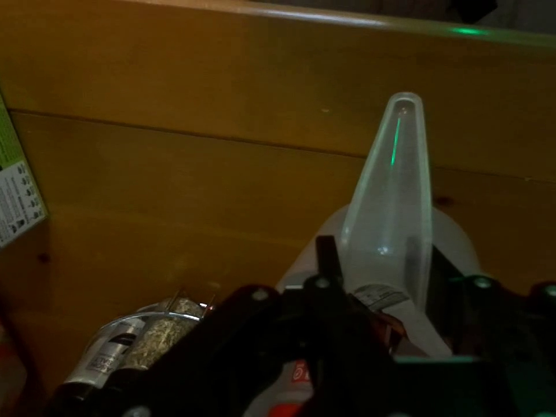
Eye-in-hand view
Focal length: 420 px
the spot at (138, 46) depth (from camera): 0.293 metres
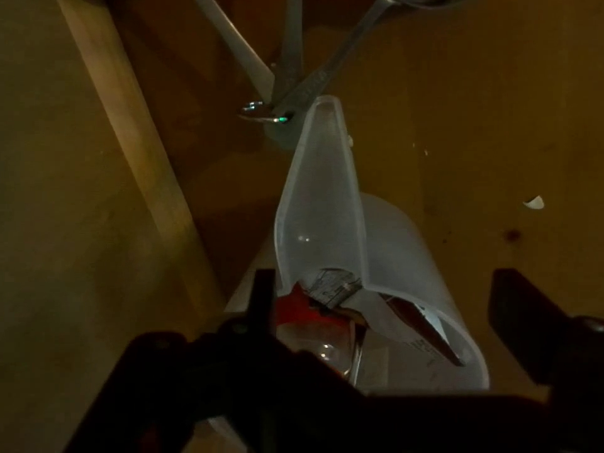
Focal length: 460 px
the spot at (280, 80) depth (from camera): 0.226 metres
